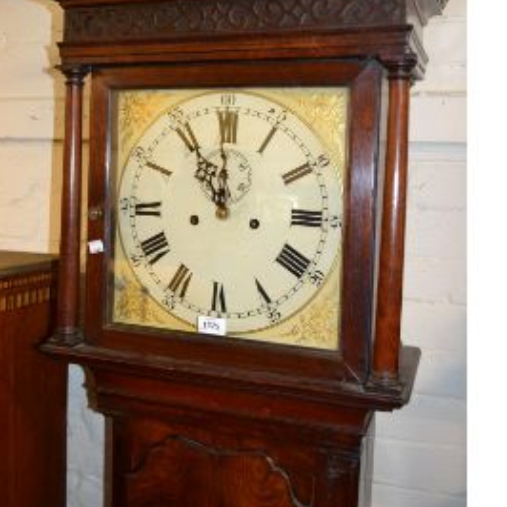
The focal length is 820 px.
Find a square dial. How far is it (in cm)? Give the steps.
Position in the image: (231, 212)
Edge pixels: (210, 90), (250, 338)
Span in pixels = √((250 − 210)² + (338 − 90)²) = 251 px
Real span ≈ 35.1 cm
Depth = focal length × real span / span in pixels = 820 × 35.1 / 251 = 114.7 cm
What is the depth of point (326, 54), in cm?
107.1
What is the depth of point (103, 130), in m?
1.205
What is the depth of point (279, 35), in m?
1.089
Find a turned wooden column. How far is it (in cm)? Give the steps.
Position in the image: (393, 231)
Edge pixels: (385, 380), (401, 71)
Span in pixels = √((401 − 385)² + (380 − 71)²) = 309 px
Real span ≈ 40.3 cm
Depth = focal length × real span / span in pixels = 820 × 40.3 / 309 = 106.9 cm
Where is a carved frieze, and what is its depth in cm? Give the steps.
Position in the image: (237, 16)
Edge pixels: (65, 23), (401, 4)
Span in pixels = √((401 − 65)² + (23 − 4)²) = 337 px
Real span ≈ 45.6 cm
Depth = focal length × real span / span in pixels = 820 × 45.6 / 337 = 111.0 cm
